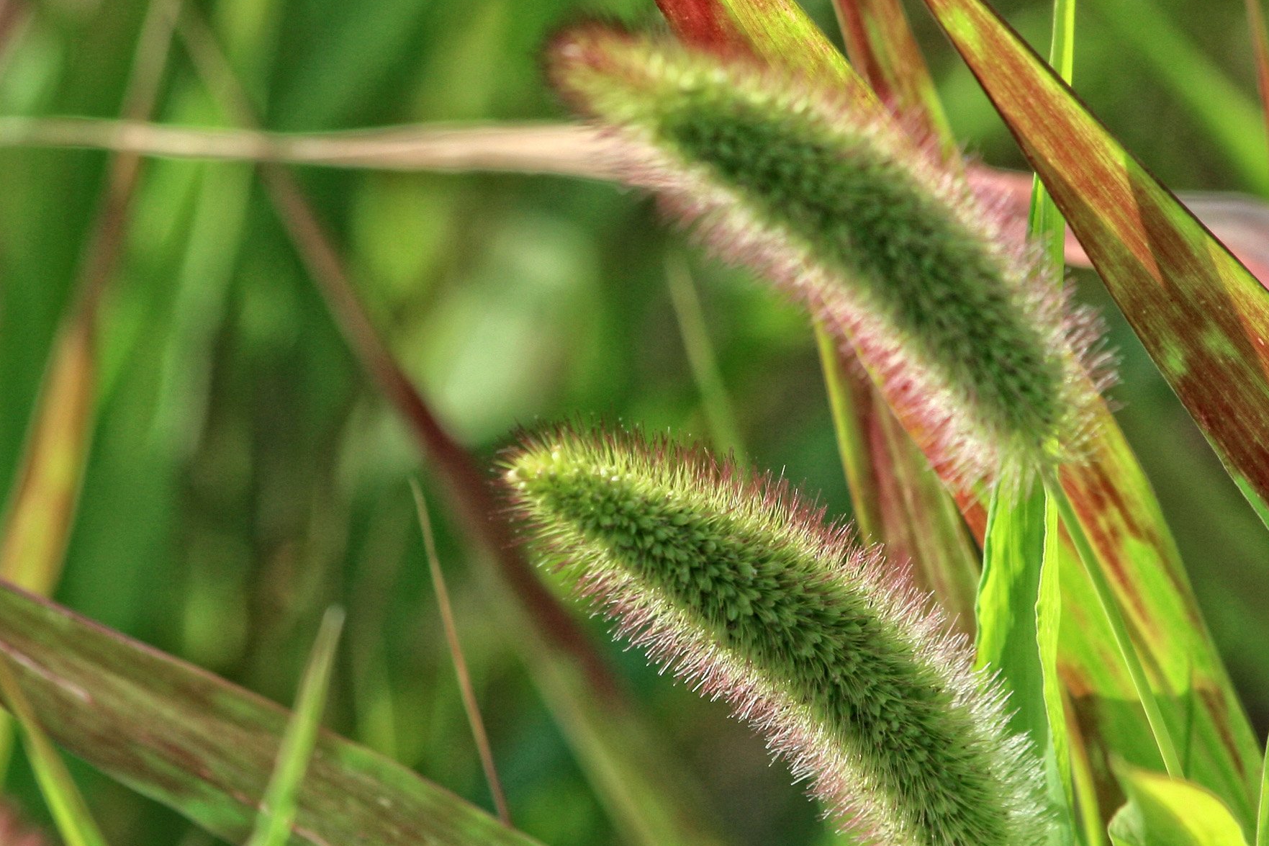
* **closer to camera (the red-tinged leaf blade seen at (1160,620) vs the bristle of foxtail seen at (858,242)):** the bristle of foxtail
* **depth to the grass stem seen at (1118,633):** 19 cm
